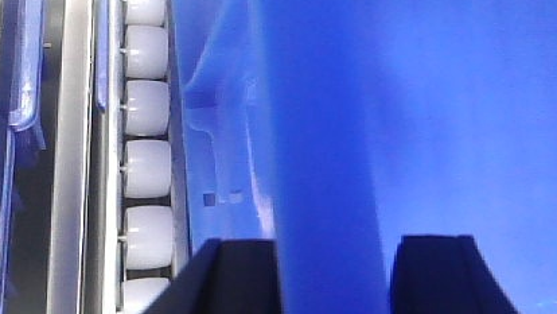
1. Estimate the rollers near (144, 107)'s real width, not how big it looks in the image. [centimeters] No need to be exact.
~2 centimeters
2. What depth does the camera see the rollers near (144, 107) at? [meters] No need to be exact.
~0.35 meters
